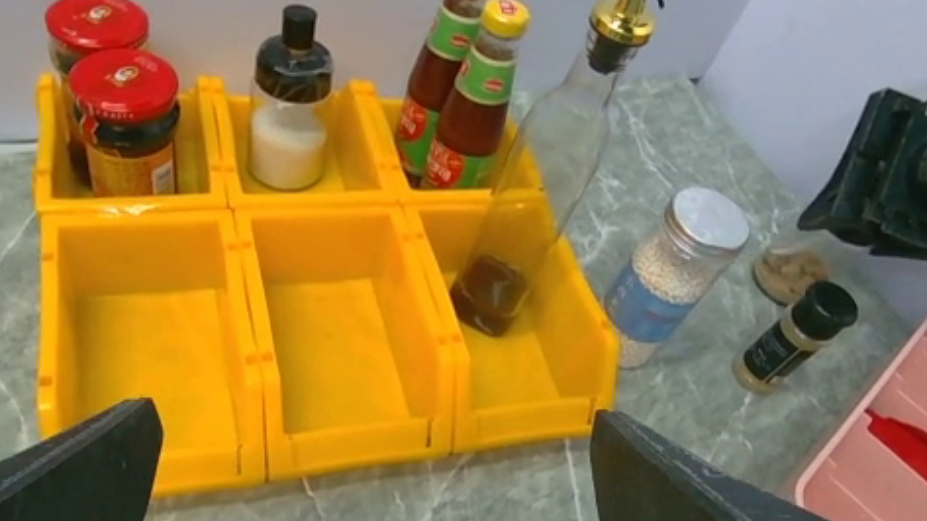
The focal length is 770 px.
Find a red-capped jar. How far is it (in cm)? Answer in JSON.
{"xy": [122, 87], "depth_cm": 47.4}
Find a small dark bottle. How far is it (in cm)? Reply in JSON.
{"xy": [824, 312], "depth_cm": 55.4}
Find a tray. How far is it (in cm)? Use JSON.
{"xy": [287, 328], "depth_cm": 56.4}
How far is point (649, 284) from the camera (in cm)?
54.4
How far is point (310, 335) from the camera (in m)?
0.565
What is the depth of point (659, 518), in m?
0.110
